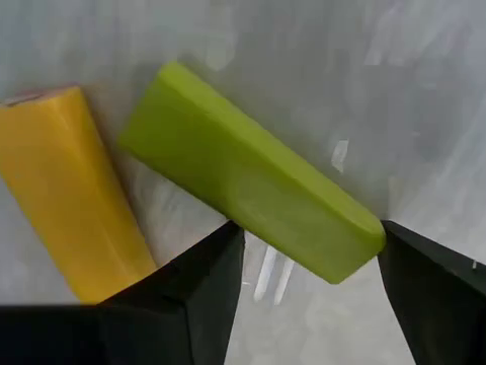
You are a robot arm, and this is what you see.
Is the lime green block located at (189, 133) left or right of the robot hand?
Pretty sure it's left.

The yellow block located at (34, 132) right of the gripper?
No

